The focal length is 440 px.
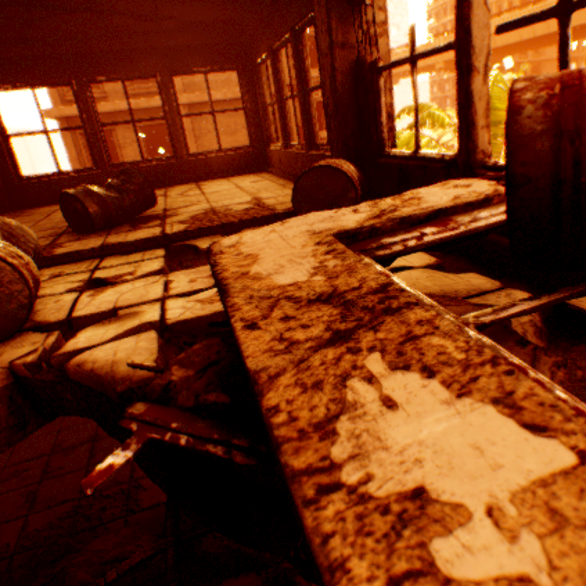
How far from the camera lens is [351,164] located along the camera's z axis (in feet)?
13.7

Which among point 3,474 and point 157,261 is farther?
point 3,474

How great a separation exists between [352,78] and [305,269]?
11.2 feet

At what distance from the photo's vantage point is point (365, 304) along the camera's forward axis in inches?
44.4

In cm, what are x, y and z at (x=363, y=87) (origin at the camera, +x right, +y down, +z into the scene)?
(67, -190, 399)

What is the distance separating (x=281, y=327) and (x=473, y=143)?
2262 millimetres

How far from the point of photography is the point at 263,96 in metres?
8.39

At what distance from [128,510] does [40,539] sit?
0.88 meters

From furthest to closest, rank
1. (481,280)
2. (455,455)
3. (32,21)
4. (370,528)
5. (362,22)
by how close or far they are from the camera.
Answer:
(32,21)
(362,22)
(481,280)
(455,455)
(370,528)

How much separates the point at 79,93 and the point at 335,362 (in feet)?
28.7

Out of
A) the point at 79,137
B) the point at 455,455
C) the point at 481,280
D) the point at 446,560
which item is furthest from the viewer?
the point at 79,137

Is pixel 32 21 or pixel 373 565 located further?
pixel 32 21

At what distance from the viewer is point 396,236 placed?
1.68 meters

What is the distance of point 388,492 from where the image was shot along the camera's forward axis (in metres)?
0.63

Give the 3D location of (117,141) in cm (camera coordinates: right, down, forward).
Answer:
(-771, -676, 2034)

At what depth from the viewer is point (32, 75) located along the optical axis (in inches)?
304

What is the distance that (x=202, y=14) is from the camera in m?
6.88

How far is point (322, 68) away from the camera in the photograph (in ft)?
14.2

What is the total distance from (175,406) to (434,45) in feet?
225

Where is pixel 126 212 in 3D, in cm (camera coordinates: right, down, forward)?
(-182, -90, 509)

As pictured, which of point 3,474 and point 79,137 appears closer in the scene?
point 3,474

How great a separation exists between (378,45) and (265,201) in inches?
84.8

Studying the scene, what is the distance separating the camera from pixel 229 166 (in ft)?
29.2
